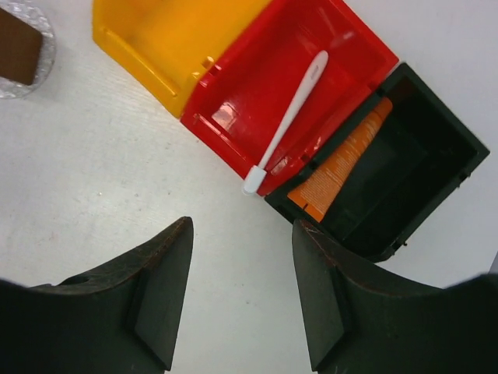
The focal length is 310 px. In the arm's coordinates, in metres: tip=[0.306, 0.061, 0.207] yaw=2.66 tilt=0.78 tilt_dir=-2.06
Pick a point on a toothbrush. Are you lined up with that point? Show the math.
Toothbrush: pixel (257, 175)
Spot straight below the gripper: (241, 191)
Gap right in the picture ≈ 0.014 m
Gap up in the picture ≈ 0.015 m
Picture right, in the arm's axes = (cos(yaw), sin(yaw)) = (cos(2.66), sin(2.66)) = (-0.886, 0.463)
Picture up, in the arm's axes = (-sin(yaw), cos(yaw)) = (-0.463, -0.886)
Move = gap right × picture right + gap up × picture up = 0.014 × (-0.886, 0.463) + 0.015 × (-0.463, -0.886) = (-0.019, -0.007) m
New position = tip + move = (0.306, 0.061) + (-0.019, -0.007) = (0.287, 0.054) m
Length of the move = √((-0.019)² + (-0.007)²) = 0.02025 m
Lined up (within 0.02 m)? 0.02025 ≥ 0.02, so no
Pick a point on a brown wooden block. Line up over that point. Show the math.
Brown wooden block: pixel (21, 40)
Spot straight below the gripper: (241, 191)
Gap right in the picture ≈ -0.222 m
Gap up in the picture ≈ 0.148 m
Picture right, in the arm's axes = (cos(yaw), sin(yaw)) = (cos(2.66), sin(2.66)) = (-0.886, 0.463)
Picture up, in the arm's axes = (-sin(yaw), cos(yaw)) = (-0.463, -0.886)
Move = gap right × picture right + gap up × picture up = -0.222 × (-0.886, 0.463) + 0.148 × (-0.463, -0.886) = (0.128, -0.234) m
New position = tip + move = (0.306, 0.061) + (0.128, -0.234) = (0.434, -0.173) m
Length of the move = √(0.128² + (-0.234)²) = 0.267 m
Already lined up (within 0.02 m)? 0.267 ≥ 0.02, so no
